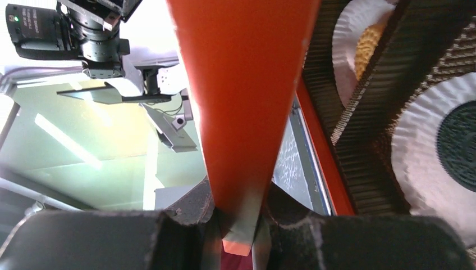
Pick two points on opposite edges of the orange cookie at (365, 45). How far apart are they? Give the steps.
Real size ≈ 4.0 cm
Edges: (355, 67), (377, 23)
Size in the image = √((377 − 355)² + (67 − 23)²) = 49 px
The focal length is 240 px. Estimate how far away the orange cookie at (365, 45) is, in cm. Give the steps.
Distance = focal length × real size / size in the image = 240 × 4.0 / 49 = 19.6 cm
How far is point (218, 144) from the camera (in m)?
0.06
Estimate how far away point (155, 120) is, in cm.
78.8
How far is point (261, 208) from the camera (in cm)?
8.0
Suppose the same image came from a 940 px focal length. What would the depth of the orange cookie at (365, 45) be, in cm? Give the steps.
Distance = focal length × real size / size in the image = 940 × 4.0 / 49 = 76.7 cm
